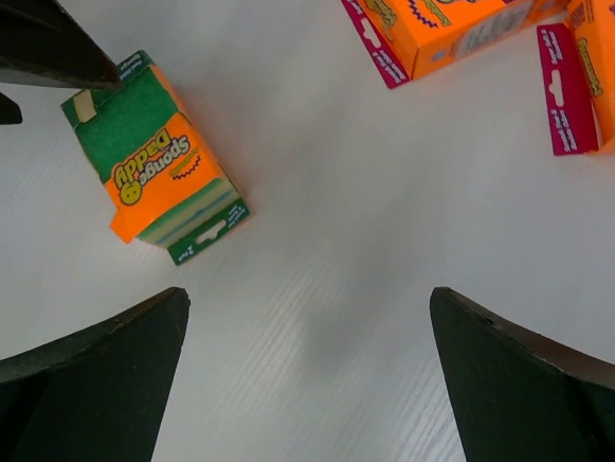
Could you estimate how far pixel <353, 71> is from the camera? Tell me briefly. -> The camera is 12.4 in from pixel <353, 71>.
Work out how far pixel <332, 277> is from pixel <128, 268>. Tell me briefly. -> I get 6.0 in.
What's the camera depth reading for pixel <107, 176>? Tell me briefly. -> Approximately 10.8 in.
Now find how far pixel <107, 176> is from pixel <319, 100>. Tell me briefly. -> It comes to 6.2 in.
